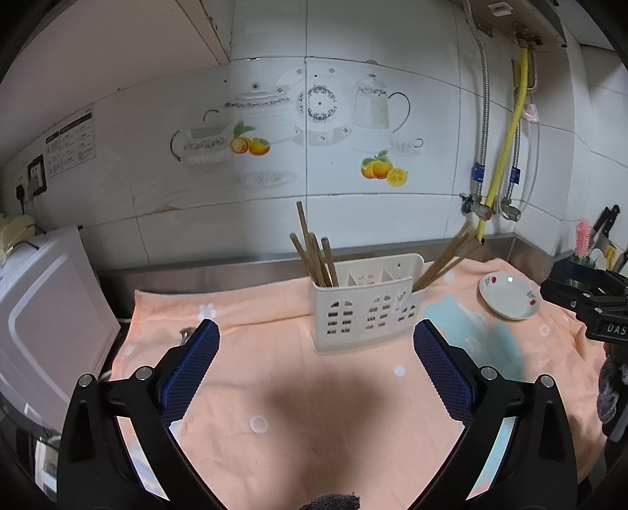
Input: distance camera point <298, 399>
Report lengths in mm. Number only.
Output: 305
Input: How much further away from here is point <161, 292> than point <459, 394> in mm? Number only.
Output: 349
Input: What's the z-distance of point <447, 426> from the camera in mm? Number only.
Output: 241
Input: Estimate the real-world distance between point <371, 154> and point <298, 399>. Report lengths in mm. Number only.
Output: 421
Input: the depth at point <371, 154> in mm? Number only.
Output: 403
Input: Give the depth of point <489, 356> relative to the camera. Report lengths in mm. Number only.
Output: 341
Input: Can you tell how far point <319, 387> is from the camera in mm? Number only.
Output: 323
Input: Q: distance between point <447, 426> and point <489, 356> in mm? Number only.
Output: 179
